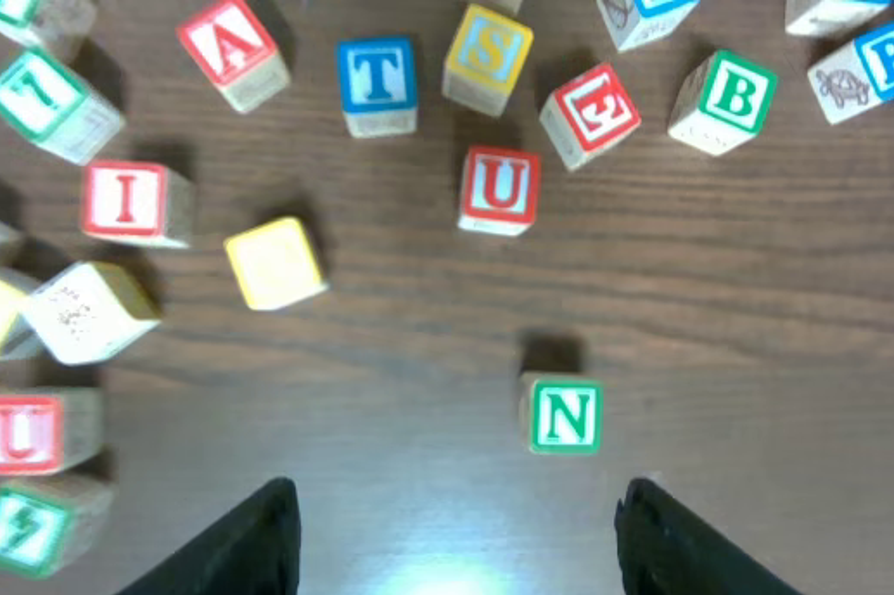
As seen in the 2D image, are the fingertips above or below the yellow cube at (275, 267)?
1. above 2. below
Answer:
2
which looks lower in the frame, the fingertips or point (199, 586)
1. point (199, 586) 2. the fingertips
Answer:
1
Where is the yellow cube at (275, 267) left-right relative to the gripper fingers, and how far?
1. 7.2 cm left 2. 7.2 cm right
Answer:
1
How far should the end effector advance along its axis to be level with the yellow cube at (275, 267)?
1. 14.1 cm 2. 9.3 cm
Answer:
1
